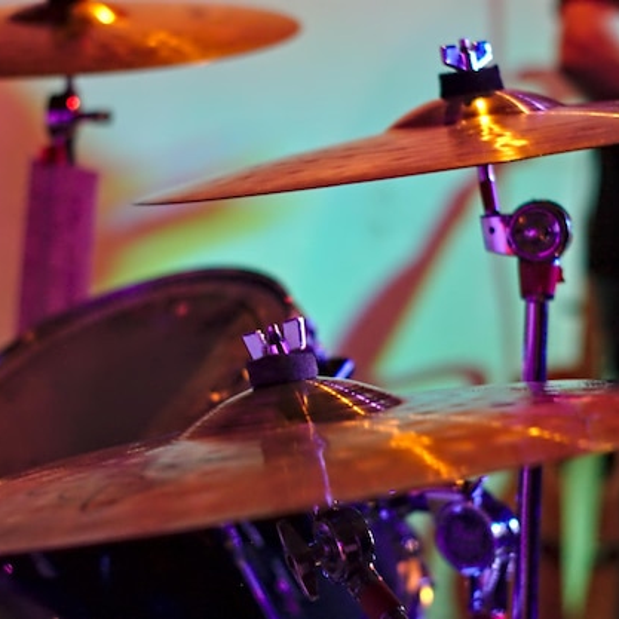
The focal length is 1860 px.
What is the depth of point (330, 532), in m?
1.075
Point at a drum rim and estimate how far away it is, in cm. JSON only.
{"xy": [49, 333], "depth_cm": 143.6}
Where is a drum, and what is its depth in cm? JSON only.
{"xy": [98, 379], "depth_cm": 142.4}
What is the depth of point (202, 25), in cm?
163.1
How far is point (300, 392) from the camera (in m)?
1.081
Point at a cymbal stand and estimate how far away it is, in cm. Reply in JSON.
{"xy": [60, 215], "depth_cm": 169.2}
